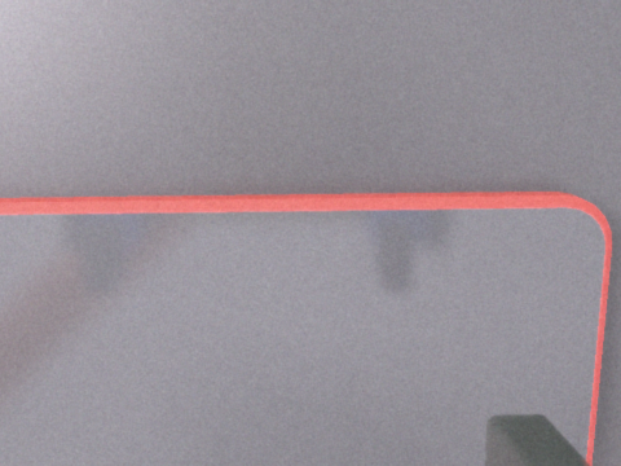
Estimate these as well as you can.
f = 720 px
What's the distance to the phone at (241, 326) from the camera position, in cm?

14.5 centimetres

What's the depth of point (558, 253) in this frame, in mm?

143 millimetres

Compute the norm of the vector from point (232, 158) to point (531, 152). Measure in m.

0.061 metres

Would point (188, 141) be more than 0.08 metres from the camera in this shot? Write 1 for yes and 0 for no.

1

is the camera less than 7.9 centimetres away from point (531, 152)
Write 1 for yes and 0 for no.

0

